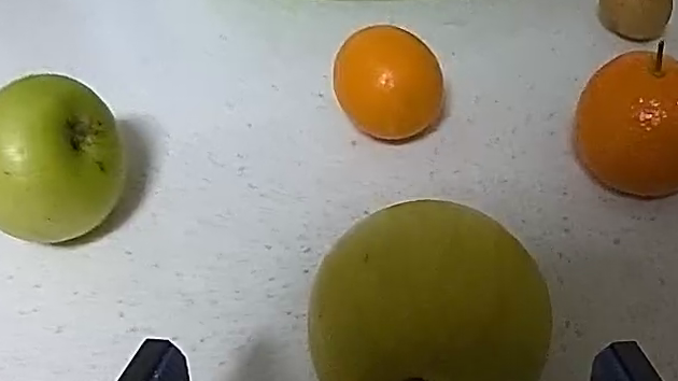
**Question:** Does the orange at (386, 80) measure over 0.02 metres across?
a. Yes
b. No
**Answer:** a. Yes

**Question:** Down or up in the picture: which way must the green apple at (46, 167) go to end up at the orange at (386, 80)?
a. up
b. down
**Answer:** a. up

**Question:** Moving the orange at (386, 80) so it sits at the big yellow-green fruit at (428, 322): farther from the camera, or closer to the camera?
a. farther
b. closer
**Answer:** b. closer

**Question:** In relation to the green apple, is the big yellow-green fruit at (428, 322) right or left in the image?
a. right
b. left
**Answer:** a. right

